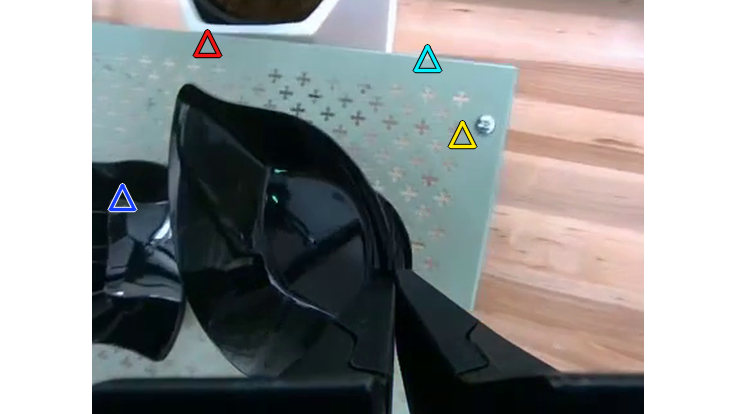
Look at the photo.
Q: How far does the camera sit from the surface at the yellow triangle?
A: 19.7 cm.
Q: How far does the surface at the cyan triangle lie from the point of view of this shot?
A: 20.1 cm.
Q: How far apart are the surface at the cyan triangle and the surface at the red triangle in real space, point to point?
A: 11.9 cm.
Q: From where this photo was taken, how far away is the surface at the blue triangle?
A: 21.6 cm.
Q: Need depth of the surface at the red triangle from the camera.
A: 22.4 cm.
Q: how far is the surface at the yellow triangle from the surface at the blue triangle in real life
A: 17.8 cm.
